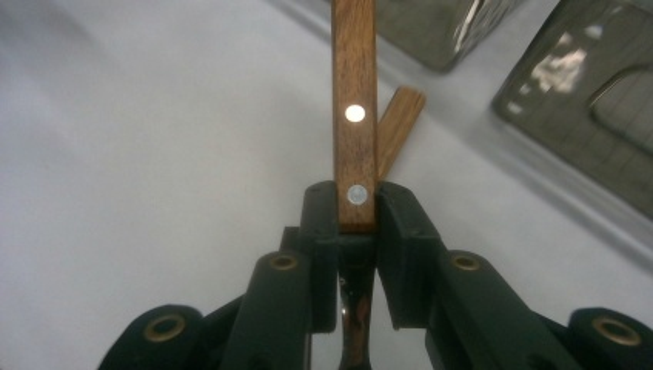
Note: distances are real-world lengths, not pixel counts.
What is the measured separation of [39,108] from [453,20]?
22.5 cm

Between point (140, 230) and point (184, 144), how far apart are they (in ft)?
0.159

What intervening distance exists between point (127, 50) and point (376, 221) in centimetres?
19.9

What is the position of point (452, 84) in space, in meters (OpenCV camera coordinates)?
(0.072, -0.058, 0.190)

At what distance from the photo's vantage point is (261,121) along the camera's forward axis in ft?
0.593

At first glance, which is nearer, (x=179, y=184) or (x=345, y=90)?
(x=345, y=90)

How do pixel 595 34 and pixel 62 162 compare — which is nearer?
pixel 595 34

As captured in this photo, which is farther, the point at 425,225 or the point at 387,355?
the point at 387,355

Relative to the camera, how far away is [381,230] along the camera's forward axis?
3.41 inches

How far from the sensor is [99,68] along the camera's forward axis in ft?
0.645

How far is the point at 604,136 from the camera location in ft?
0.470

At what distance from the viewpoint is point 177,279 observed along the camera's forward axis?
0.481 feet

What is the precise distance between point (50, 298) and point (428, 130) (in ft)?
0.636

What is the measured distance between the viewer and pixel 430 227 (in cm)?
7.4

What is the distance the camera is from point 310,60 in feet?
0.651

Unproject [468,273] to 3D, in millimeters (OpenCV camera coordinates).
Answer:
(28, 17, 65)

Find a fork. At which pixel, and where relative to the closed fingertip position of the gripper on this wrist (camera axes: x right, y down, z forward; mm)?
[354,116], offset (-1, -25, -20)

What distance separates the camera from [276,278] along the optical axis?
64 millimetres
